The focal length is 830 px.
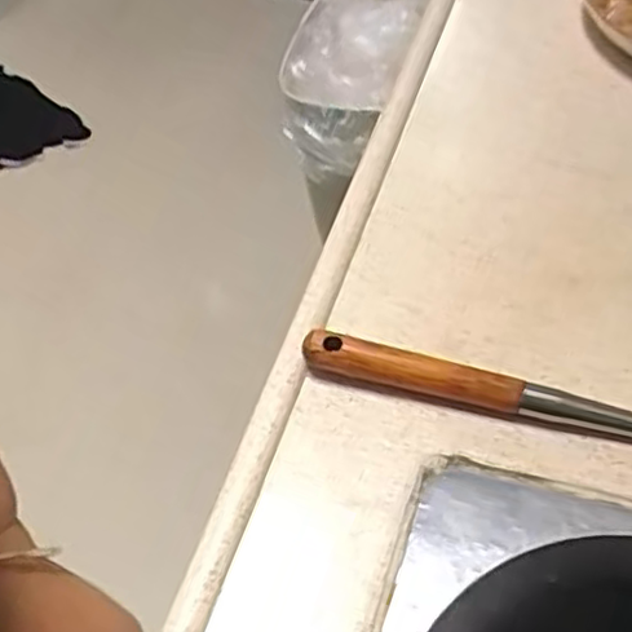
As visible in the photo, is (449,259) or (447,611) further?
(449,259)

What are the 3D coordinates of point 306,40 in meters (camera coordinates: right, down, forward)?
(-0.007, -0.288, 0.921)

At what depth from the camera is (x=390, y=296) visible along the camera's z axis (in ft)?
1.664

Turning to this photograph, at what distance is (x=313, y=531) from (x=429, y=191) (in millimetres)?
262

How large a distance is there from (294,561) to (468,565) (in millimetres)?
86

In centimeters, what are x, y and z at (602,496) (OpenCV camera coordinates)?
(15.1, 9.4, 41.5)

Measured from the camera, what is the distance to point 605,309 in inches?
19.09

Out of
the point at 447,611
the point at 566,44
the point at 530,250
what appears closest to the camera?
the point at 447,611

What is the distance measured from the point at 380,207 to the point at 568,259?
0.127 m

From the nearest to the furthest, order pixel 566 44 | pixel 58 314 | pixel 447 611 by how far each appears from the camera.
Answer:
1. pixel 447 611
2. pixel 566 44
3. pixel 58 314

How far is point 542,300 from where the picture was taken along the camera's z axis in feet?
1.644

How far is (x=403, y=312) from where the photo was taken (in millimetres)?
496

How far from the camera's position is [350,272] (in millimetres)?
517

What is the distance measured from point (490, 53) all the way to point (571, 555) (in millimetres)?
431

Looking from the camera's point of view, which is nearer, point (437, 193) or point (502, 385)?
point (502, 385)

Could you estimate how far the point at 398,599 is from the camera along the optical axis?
15.21 inches

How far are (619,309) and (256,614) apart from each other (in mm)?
274

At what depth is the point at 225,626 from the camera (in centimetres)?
37.6

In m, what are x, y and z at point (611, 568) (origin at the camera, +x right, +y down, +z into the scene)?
(0.152, 0.130, 0.403)

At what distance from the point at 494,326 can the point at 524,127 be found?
213 millimetres

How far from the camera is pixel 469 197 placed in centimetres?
56.3

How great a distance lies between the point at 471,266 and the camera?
526mm

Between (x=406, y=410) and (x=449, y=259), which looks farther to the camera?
(x=449, y=259)
